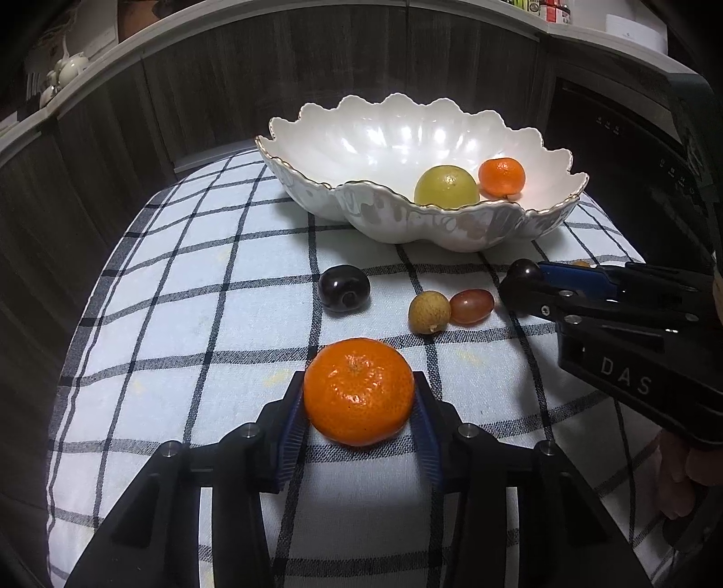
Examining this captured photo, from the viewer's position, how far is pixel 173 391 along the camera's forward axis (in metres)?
0.123

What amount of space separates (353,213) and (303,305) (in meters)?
0.060

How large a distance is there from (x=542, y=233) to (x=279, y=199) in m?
0.217

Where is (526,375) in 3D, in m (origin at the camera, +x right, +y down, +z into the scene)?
(0.090, 0.036, 0.127)

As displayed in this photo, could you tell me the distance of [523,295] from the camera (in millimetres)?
124

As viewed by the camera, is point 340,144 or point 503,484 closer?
point 503,484

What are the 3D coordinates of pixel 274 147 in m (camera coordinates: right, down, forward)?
(-0.068, -0.130, 0.190)

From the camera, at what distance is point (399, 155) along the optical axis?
0.283 meters

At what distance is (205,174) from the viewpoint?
0.952 ft

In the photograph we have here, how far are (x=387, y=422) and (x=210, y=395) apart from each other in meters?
0.093

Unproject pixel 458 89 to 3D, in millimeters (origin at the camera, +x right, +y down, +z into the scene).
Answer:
(235, -516, 471)

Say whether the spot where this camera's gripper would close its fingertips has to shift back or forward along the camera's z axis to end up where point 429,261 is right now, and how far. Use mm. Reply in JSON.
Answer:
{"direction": "forward", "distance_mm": 51}

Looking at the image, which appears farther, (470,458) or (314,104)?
(314,104)

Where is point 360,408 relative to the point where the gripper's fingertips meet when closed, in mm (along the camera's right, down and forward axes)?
(1, -1, -40)

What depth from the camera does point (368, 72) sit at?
1.434 ft

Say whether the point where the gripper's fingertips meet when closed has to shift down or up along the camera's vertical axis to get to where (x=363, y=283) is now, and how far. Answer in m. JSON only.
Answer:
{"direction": "up", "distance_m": 0.048}

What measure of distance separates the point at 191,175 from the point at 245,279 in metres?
0.253

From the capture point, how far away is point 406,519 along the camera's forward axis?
3.49 inches

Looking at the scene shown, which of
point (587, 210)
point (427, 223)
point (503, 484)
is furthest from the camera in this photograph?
point (587, 210)

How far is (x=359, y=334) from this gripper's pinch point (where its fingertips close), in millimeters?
27

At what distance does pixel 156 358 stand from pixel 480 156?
14.27 inches

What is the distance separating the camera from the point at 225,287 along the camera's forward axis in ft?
0.556

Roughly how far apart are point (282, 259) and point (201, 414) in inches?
4.44

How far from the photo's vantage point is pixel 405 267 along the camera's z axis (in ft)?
0.582

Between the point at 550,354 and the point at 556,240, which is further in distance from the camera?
the point at 556,240

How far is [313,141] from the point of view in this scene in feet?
0.816

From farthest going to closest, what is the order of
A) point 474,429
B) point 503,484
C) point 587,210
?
point 587,210, point 474,429, point 503,484
